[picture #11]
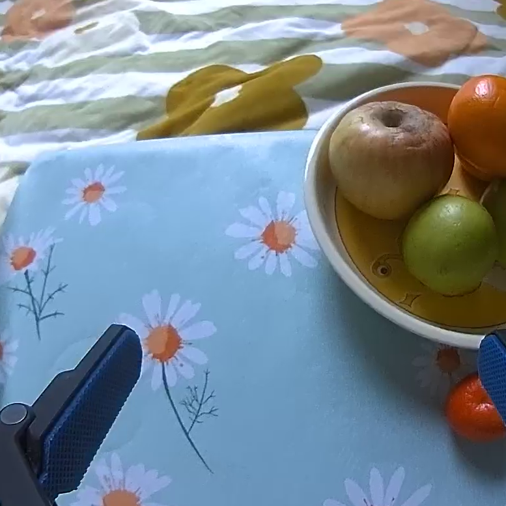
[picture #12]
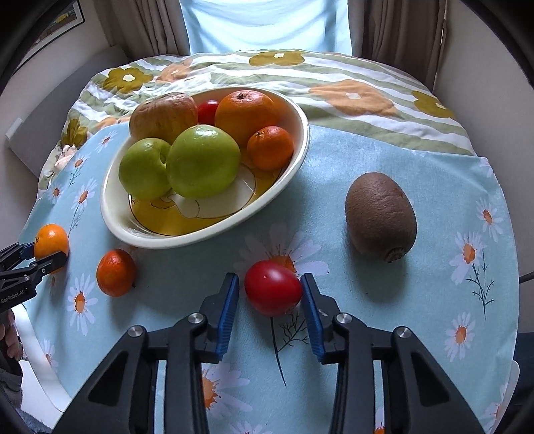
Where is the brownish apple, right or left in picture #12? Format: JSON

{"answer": "left"}

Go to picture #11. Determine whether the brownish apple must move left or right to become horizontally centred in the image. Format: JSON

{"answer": "left"}

